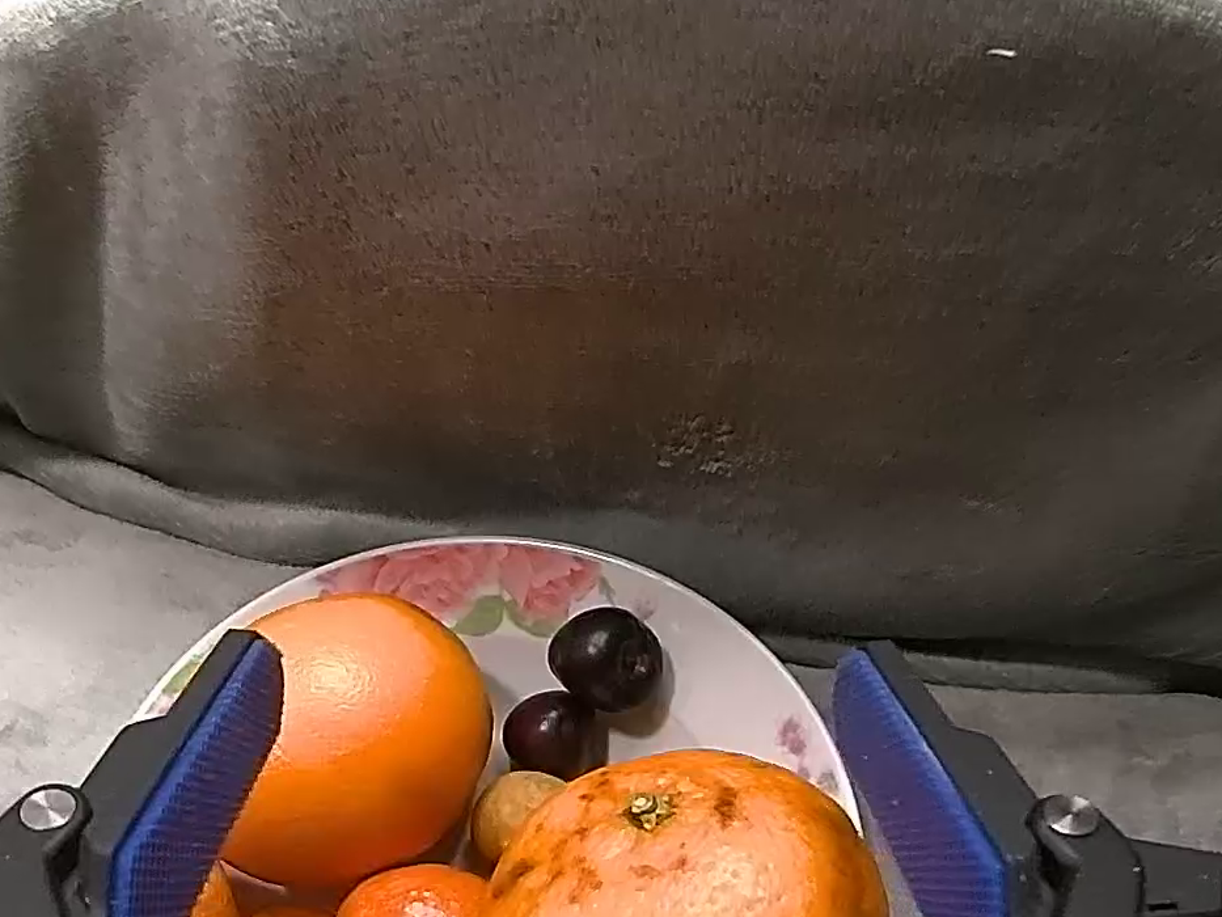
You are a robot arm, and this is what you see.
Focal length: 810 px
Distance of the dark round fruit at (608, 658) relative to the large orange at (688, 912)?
8.1cm
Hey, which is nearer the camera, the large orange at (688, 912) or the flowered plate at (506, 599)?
the large orange
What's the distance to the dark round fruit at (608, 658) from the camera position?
18.0cm
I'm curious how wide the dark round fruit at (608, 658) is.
2.7cm
